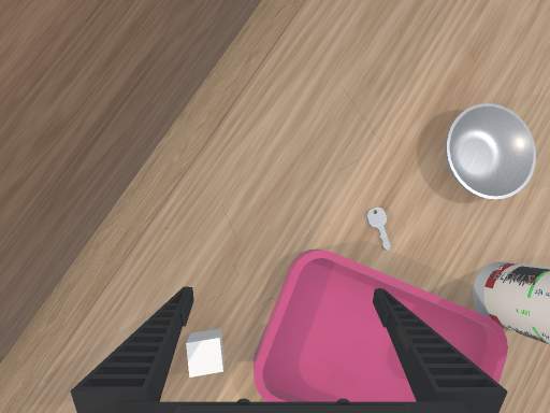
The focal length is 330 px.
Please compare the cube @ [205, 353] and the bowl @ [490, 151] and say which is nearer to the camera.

the cube

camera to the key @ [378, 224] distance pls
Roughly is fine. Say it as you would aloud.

thirty-two centimetres

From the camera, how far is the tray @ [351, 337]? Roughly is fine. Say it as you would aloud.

thirty-one centimetres

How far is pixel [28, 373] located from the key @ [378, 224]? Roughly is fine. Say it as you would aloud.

one hundred three centimetres

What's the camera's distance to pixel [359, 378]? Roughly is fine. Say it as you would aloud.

thirty-one centimetres

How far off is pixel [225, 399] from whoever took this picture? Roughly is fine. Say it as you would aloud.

twenty-nine centimetres

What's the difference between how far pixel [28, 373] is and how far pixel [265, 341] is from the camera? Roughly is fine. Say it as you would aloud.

fifty-nine centimetres

